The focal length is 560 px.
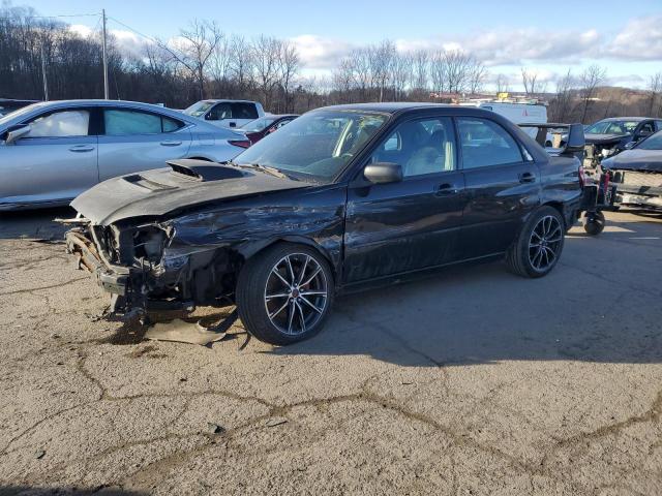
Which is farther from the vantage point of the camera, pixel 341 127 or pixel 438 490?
pixel 341 127

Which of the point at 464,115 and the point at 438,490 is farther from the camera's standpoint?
the point at 464,115

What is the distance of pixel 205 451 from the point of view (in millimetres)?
2805

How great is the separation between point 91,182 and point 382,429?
6.10 metres

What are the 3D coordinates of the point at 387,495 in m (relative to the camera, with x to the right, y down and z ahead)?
(0.25, 1.12, 2.53)

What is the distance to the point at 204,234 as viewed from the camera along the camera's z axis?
3625mm

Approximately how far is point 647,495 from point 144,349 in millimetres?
3090

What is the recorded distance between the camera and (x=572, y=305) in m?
5.09

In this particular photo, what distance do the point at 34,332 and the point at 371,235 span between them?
261cm

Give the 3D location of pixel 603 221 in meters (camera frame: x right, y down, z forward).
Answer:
(3.91, -0.38, 8.04)

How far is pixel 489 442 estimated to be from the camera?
296 centimetres

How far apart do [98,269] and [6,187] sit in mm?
4422

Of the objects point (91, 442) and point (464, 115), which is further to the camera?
point (464, 115)

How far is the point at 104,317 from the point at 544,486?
272 centimetres

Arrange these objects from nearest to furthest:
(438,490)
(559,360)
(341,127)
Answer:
(438,490)
(559,360)
(341,127)

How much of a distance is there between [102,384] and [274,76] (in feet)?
149

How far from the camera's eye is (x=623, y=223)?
9133 millimetres

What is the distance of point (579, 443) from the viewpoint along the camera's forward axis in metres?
2.97

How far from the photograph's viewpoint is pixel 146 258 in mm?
3672

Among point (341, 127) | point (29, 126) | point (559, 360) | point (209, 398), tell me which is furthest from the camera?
point (29, 126)

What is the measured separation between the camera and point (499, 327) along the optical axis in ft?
14.8

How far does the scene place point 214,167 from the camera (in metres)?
4.39

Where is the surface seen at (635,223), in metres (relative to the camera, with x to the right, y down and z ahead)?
(4.96, -0.40, 9.13)
